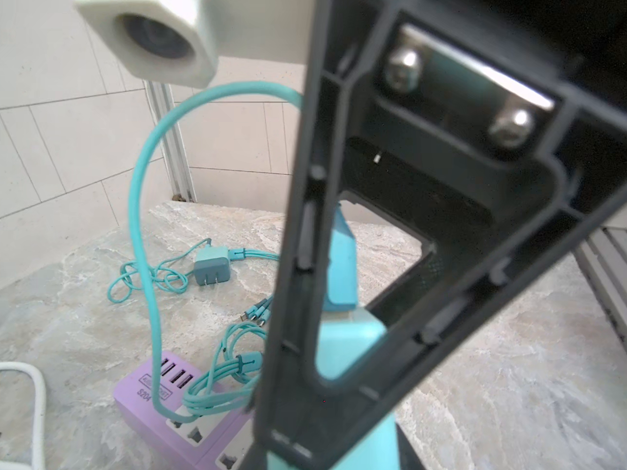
Of the spot at pixel (281, 315) and the spot at pixel (590, 364), the one sitting further away is the spot at pixel (590, 364).
The camera sees the spot at pixel (298, 369) at a depth of 2.4 inches.
The camera depth at the spot at pixel (235, 253) is 18.3 inches.
From the viewpoint of this photo, the spot at pixel (324, 96) is 2.4 inches away.
Looking at the spot at pixel (459, 464) and the spot at pixel (178, 22), the one further back is the spot at pixel (459, 464).
